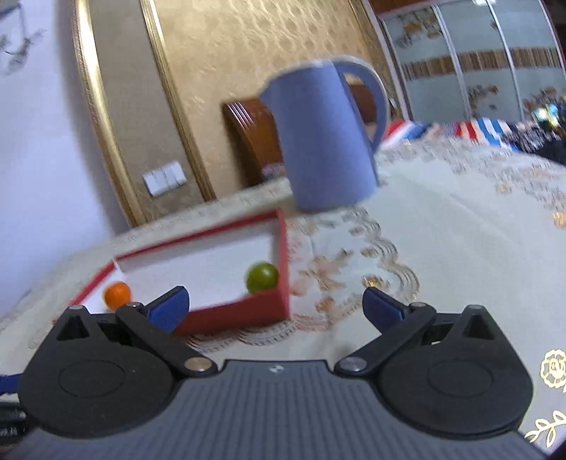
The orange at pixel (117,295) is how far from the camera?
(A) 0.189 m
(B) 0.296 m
(B)

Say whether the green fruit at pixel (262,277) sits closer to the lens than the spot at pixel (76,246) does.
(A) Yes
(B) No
(A)

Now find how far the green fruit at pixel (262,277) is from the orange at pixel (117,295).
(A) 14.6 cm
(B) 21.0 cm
(B)

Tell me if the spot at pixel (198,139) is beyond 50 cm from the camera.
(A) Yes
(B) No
(A)

